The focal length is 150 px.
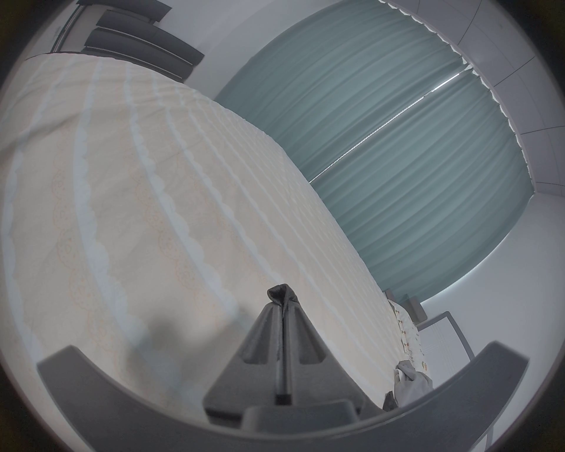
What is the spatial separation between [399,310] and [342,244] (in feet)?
2.910

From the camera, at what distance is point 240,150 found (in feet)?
1.243

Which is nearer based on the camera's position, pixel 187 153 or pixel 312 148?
pixel 187 153

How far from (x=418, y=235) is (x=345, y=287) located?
50.43 inches

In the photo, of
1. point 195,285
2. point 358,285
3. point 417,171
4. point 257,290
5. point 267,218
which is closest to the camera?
point 195,285

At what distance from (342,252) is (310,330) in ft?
1.922

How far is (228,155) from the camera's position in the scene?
1.003 feet

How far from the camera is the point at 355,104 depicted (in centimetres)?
104.1

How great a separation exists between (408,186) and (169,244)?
60.88 inches

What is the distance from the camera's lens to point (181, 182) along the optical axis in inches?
6.39

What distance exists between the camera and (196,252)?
13.4 cm

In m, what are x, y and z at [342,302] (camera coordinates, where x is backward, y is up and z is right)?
(-0.322, -0.180, 0.140)

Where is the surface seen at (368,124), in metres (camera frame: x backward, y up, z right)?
(-1.051, 0.872, 0.742)

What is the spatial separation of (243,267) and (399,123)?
159.9 cm

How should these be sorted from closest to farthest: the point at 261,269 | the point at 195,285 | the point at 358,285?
the point at 195,285, the point at 261,269, the point at 358,285

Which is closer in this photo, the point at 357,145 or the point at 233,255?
the point at 233,255

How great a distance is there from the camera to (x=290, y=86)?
3.902ft

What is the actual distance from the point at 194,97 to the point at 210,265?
520mm

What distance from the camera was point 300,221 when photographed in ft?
1.358

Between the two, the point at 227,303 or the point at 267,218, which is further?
the point at 267,218

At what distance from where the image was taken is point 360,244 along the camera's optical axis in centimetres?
132.2

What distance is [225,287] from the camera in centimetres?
13.7

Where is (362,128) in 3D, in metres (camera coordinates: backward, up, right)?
(-1.081, 0.837, 0.687)
